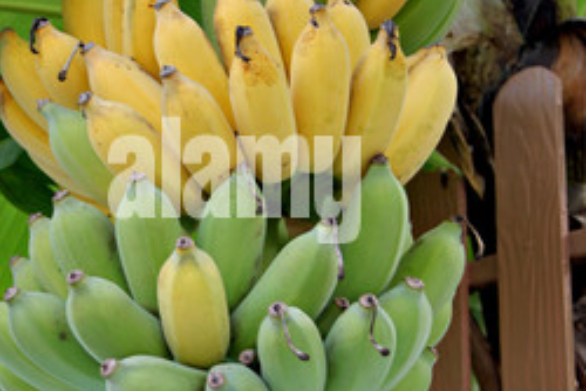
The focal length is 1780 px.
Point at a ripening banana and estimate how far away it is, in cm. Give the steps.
Location: (319, 92)
Edges: (319, 172), (322, 5)
Span in the image = sqrt((322 - 319)^2 + (172 - 5)^2) = 167 px
Actual span: about 11.3 cm
Depth = focal length * actual span / span in the image = 1780 * 11.3 / 167 = 120.4 cm
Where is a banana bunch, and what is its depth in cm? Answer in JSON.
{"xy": [219, 312], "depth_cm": 114.3}
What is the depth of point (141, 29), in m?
1.276
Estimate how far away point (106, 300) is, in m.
1.156
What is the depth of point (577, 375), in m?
1.554
